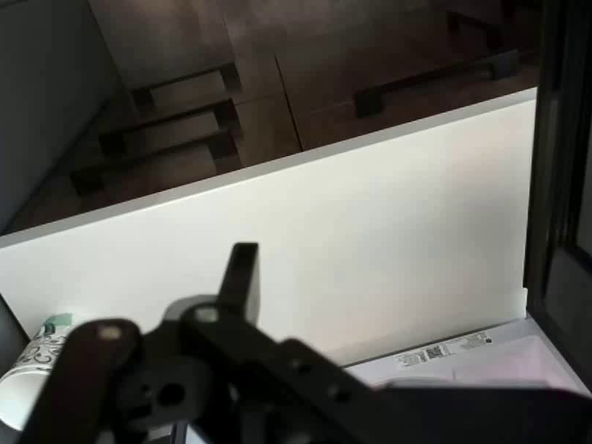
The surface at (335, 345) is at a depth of 72.6 cm.
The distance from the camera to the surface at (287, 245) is 64.8 cm.
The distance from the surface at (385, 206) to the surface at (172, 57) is 90.0 cm.
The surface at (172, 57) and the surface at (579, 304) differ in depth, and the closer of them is the surface at (579, 304).
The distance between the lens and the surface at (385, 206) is 63.7 cm.
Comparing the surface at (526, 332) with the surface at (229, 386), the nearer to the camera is the surface at (229, 386).
